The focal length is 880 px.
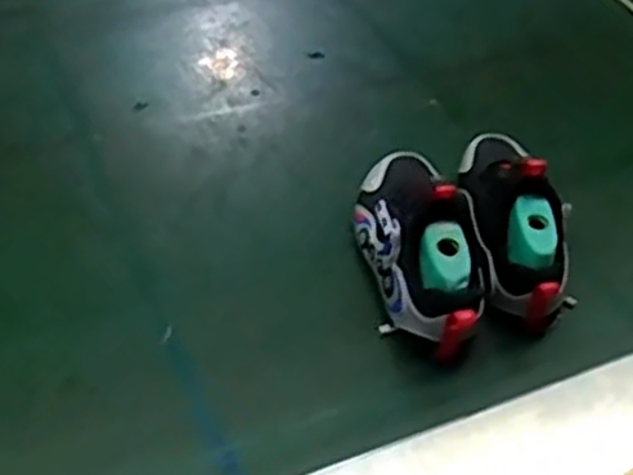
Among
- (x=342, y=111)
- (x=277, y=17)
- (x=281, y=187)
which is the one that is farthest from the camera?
(x=277, y=17)

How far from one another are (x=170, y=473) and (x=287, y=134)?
0.320m

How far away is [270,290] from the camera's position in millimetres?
637

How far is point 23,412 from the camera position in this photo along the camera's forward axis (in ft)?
1.802

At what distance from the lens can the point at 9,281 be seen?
2.064 feet

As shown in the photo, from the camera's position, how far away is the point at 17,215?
673 millimetres

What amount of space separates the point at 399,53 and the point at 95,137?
299mm

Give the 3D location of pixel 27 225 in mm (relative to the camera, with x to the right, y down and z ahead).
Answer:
(-207, -8, 665)

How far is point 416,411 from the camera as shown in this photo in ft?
1.789

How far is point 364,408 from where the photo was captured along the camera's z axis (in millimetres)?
552

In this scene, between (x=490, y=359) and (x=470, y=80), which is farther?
(x=470, y=80)

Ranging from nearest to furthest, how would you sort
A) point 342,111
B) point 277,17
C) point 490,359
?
point 490,359, point 342,111, point 277,17

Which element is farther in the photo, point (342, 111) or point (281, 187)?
point (342, 111)

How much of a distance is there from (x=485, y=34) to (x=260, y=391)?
0.467m

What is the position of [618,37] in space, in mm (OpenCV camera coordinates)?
(319, -212, 903)

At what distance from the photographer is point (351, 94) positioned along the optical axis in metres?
0.821

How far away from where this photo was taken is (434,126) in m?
0.782

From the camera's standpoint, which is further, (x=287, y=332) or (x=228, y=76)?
(x=228, y=76)

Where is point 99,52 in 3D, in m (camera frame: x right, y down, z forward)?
(-0.183, -0.159, 0.783)

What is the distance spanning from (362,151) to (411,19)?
7.44 inches

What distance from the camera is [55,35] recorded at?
78.5cm

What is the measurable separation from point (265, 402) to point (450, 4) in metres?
0.514

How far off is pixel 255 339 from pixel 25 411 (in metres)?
0.148
